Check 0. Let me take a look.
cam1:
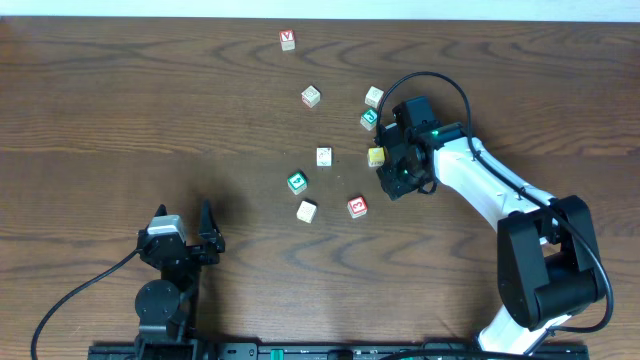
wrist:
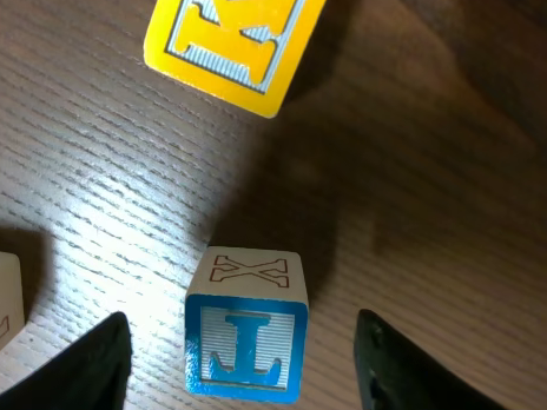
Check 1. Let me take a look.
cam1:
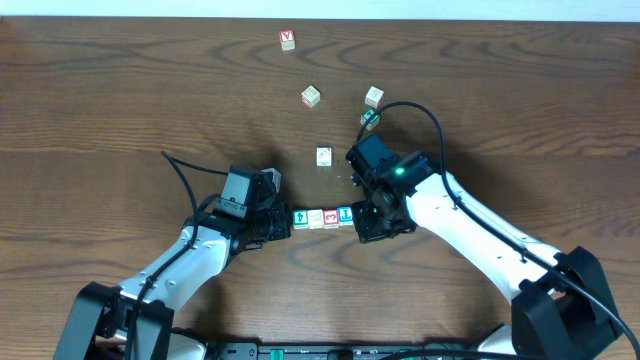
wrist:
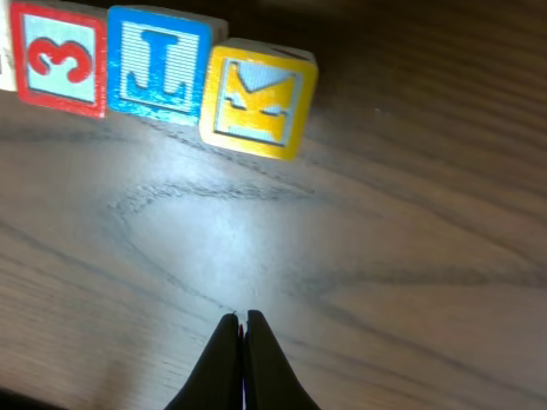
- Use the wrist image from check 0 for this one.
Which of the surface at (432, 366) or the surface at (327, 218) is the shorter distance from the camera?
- The surface at (432, 366).
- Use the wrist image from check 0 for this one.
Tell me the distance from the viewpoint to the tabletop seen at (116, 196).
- 114 mm.
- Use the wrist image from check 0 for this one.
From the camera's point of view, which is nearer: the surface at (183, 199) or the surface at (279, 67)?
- The surface at (279, 67).
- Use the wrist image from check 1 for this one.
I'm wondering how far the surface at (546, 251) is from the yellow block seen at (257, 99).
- 132 mm.
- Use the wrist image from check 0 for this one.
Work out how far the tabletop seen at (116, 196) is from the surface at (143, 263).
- 23 mm.
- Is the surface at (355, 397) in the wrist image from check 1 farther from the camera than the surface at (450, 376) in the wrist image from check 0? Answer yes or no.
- Yes.
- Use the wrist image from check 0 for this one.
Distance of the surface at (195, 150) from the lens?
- 111 mm.
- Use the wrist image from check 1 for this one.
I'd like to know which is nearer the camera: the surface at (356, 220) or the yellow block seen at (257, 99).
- The yellow block seen at (257, 99).
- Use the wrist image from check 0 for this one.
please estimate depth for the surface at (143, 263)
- 120 mm.
